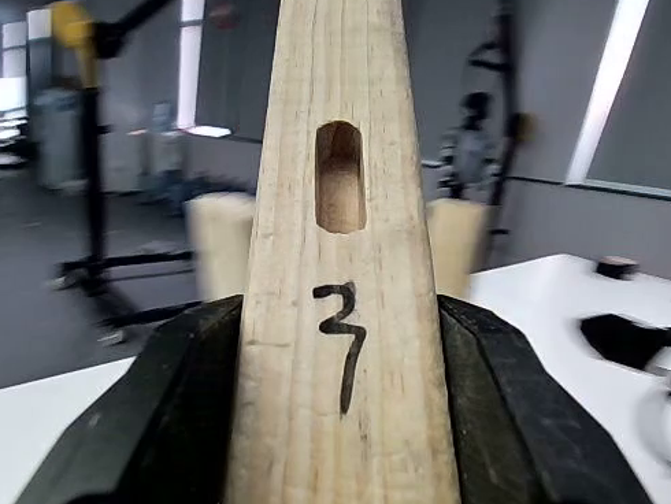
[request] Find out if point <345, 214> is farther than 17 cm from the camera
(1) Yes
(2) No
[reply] 2
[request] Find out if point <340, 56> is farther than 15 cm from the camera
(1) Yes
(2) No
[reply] 2
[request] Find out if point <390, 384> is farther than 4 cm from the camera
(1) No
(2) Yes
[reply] 2
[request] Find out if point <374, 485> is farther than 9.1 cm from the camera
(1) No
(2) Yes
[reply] 1
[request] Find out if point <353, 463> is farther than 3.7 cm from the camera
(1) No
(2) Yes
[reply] 2
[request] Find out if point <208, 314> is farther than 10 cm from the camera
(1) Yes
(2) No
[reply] 2
